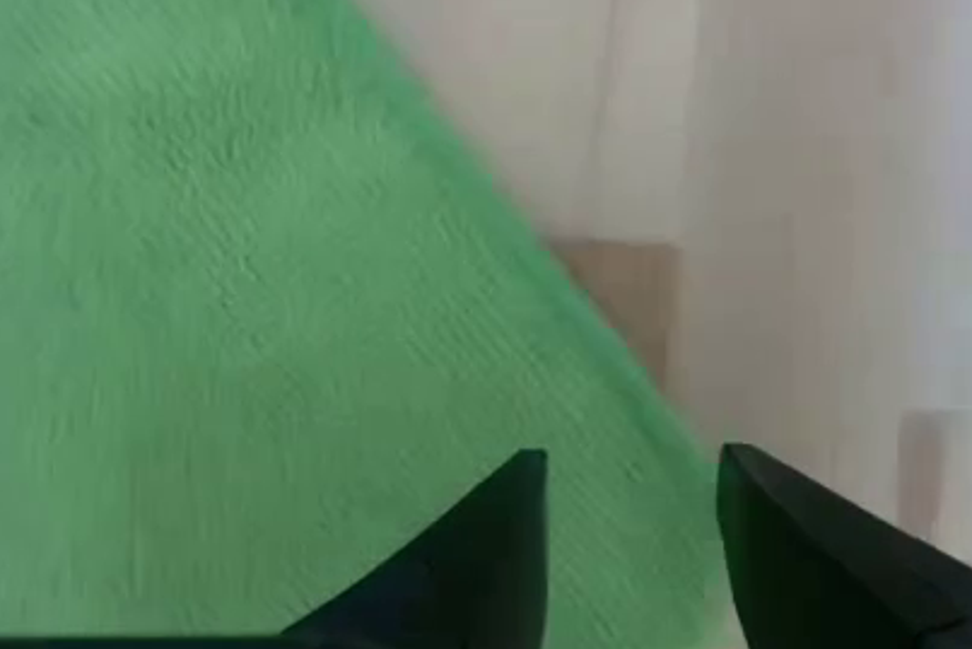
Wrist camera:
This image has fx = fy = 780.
From the wrist camera's point of view, how high or low is the green towel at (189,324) relative to the gripper's aim? Answer in centimeters. up by 1.7
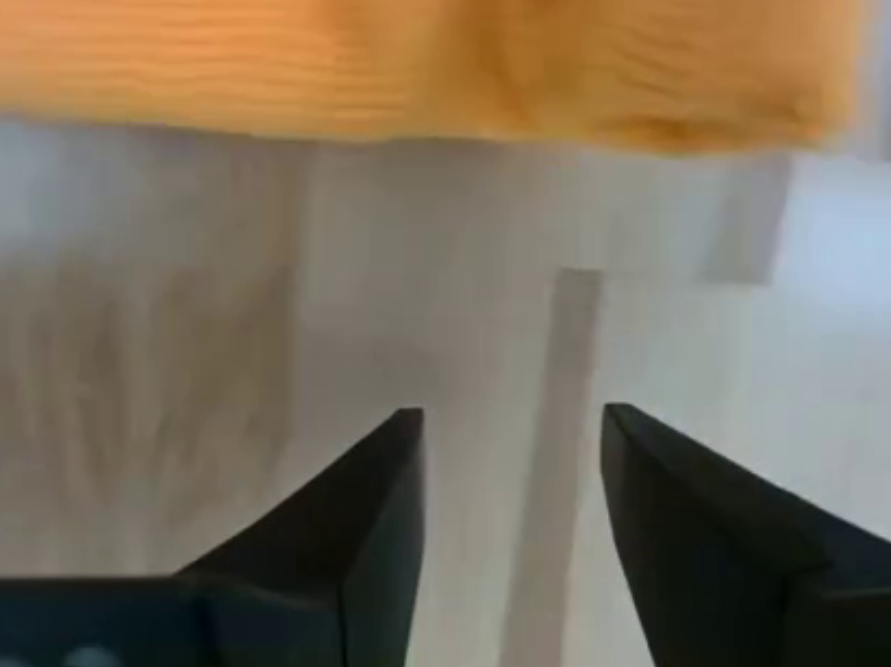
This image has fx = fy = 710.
From the wrist camera's point of view, how high or low is the orange cloth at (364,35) relative to the gripper's aim? Answer in centimeters. up by 5.9
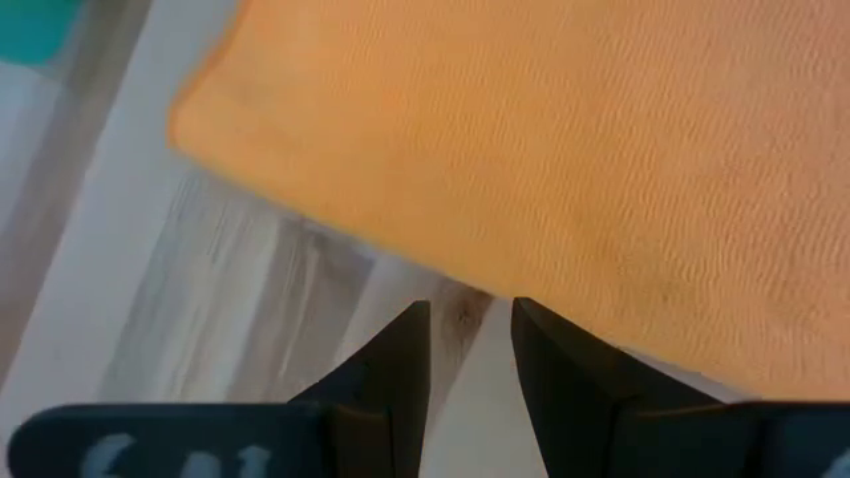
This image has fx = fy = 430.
From the wrist camera's point of view, how high or low is the cloth at (586,148) relative to the gripper's aim? Answer in centimeters. up by 3.8
